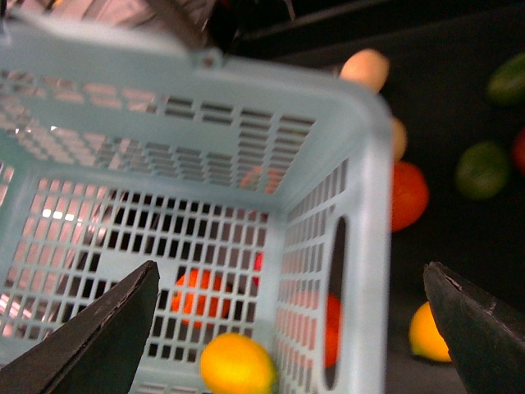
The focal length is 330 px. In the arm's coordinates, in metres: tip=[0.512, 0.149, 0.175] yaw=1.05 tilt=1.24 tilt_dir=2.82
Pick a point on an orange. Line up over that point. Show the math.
Orange: at (411, 194)
Where the gripper would land: (368, 346)
Error right in the image ≈ 0.046 m
Error up in the image ≈ 0.217 m
Image right, in the arm's axes = (cos(yaw), sin(yaw)) = (cos(1.05), sin(1.05)) = (0.498, 0.867)
Image up, in the arm's axes = (-sin(yaw), cos(yaw)) = (-0.867, 0.498)
Move = error right · image right + error up · image up = 0.046 · (0.498, 0.867) + 0.217 · (-0.867, 0.498) = (-0.165, 0.148) m
Goal = tip + move = (0.512, 0.149) + (-0.165, 0.148) = (0.347, 0.297) m
Distance to move = √((-0.165)² + 0.148²) = 0.222 m
Already lined up (within 0.02 m)? 0.222 ≥ 0.02, so no
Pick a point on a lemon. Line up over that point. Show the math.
Lemon: at (238, 365)
Where the gripper would land: (368, 346)
Error right in the image ≈ -0.137 m
Error up in the image ≈ 0.018 m, ignoring height (the point only appears below the landing spot because of the viewpoint)
Image right, in the arm's axes = (cos(yaw), sin(yaw)) = (cos(1.05), sin(1.05)) = (0.498, 0.867)
Image up, in the arm's axes = (-sin(yaw), cos(yaw)) = (-0.867, 0.498)
Move = error right · image right + error up · image up = -0.137 · (0.498, 0.867) + 0.018 · (-0.867, 0.498) = (-0.084, -0.110) m
Goal = tip + move = (0.512, 0.149) + (-0.084, -0.110) = (0.428, 0.039) m
Distance to move = √((-0.084)² + (-0.110)²) = 0.138 m
Already lined up (within 0.02 m)? 0.138 ≥ 0.02, so no
